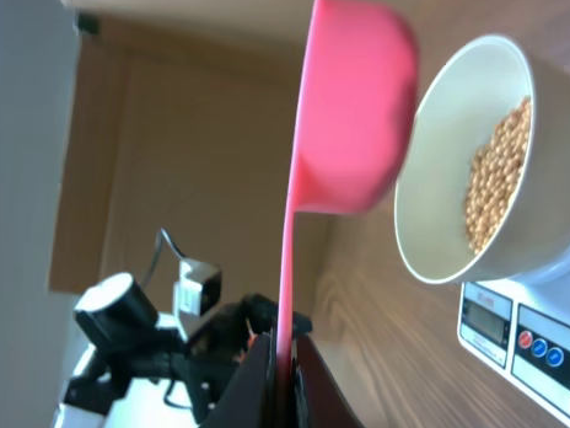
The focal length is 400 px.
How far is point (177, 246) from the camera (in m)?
1.062
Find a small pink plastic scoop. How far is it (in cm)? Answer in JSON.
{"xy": [358, 90], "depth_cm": 11.5}
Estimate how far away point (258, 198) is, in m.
1.055
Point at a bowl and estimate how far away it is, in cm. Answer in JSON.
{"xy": [494, 73], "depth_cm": 28.4}
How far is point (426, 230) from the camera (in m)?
0.336
